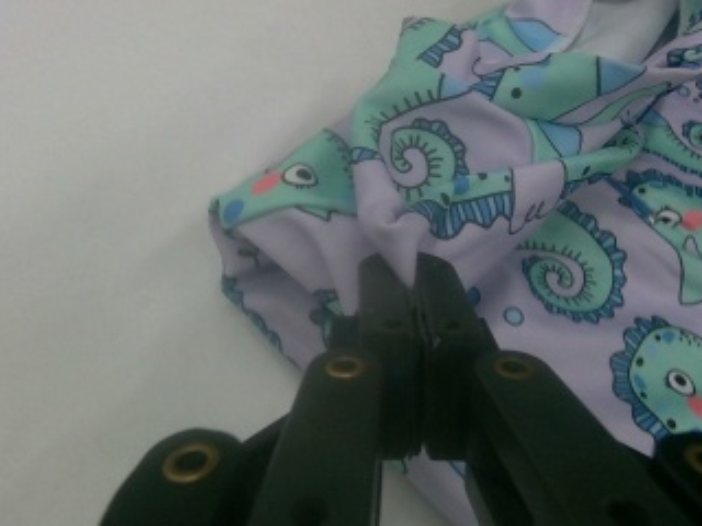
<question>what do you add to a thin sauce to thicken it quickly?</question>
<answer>a cornstarch slurry</answer>
<question>I'd like to know which is nearer the camera: the fabric at (406, 235) or the surface at (422, 104).</question>
<answer>the fabric at (406, 235)</answer>
<question>How much distance separates the camera from the surface at (31, 69), in mm?</question>
<answer>191 millimetres</answer>
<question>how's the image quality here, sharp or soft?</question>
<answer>a bit soft and grainy</answer>
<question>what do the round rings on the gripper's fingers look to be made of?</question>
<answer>brass-coloured metal</answer>
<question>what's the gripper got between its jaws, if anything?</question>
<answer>a fold of patterned fabric</answer>
